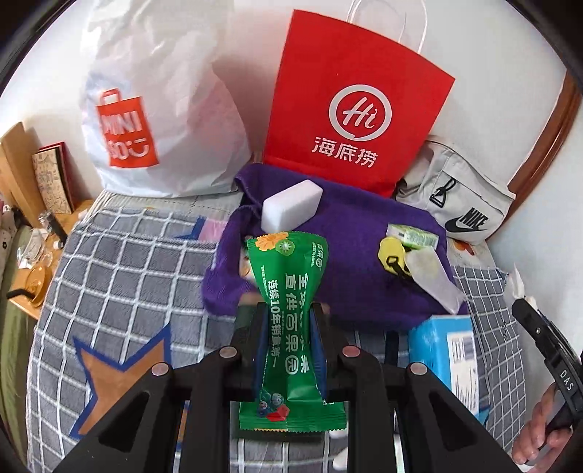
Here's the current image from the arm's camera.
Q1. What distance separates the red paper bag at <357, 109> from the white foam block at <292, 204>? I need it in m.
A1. 0.154

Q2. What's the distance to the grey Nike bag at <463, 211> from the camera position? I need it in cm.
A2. 33.2

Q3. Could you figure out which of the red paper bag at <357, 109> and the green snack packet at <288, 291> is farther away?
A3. red paper bag

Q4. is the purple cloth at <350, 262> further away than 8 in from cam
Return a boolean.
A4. true

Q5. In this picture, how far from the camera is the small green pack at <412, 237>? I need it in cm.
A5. 29.1

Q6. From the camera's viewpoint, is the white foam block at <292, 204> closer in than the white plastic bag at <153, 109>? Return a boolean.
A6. false

